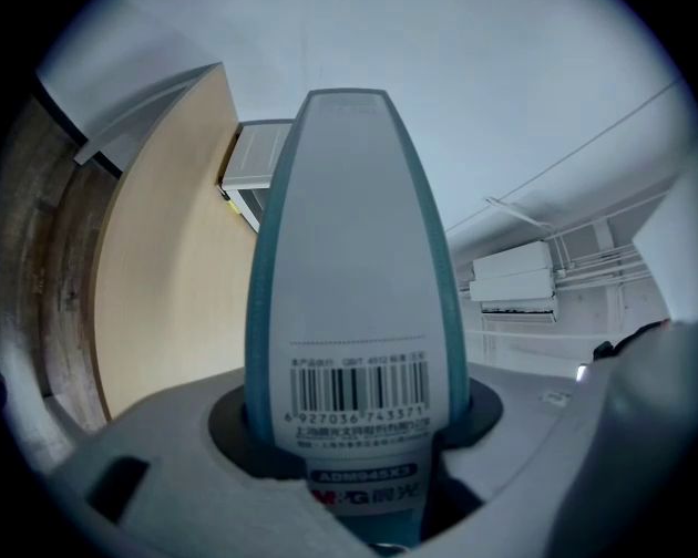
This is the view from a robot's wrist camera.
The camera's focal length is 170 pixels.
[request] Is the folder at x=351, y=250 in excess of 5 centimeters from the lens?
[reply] Yes
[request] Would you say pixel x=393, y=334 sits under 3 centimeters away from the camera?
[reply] No
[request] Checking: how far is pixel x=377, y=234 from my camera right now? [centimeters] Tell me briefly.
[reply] The camera sees pixel x=377, y=234 at a depth of 7.3 centimeters.
